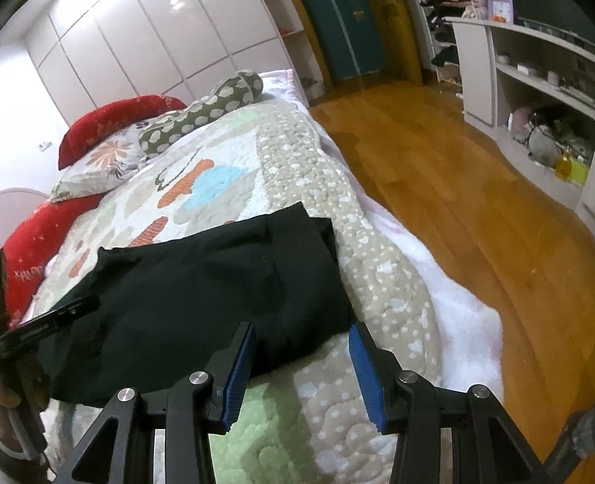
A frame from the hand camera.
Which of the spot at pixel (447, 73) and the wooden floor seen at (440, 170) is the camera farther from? The spot at pixel (447, 73).
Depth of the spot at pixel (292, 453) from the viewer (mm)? 90 mm.
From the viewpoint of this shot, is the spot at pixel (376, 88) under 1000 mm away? No.
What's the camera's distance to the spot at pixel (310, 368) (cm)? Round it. 12 cm.
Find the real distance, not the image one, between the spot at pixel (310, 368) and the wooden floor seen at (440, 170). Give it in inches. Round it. 44 in.
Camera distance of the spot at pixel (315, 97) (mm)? 2313 mm.
